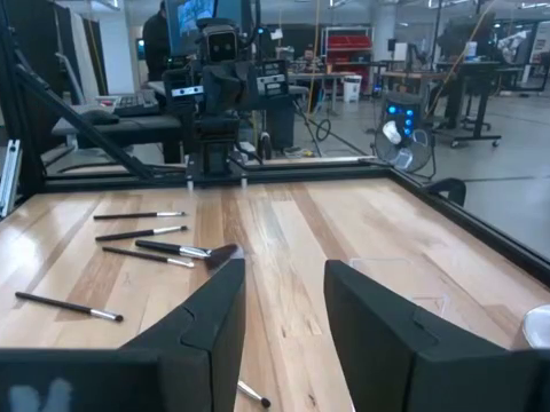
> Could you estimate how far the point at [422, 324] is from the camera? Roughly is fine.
~68mm
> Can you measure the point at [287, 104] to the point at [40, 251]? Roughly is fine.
~419mm
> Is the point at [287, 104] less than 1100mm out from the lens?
Yes
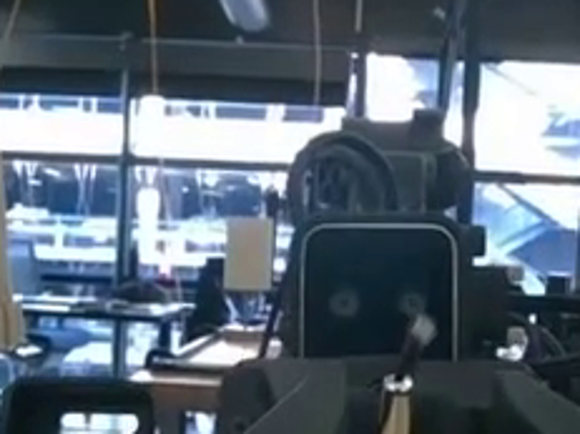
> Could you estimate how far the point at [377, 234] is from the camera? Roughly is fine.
~224mm
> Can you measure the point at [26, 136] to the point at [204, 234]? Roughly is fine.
~1183mm
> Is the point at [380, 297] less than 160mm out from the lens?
No
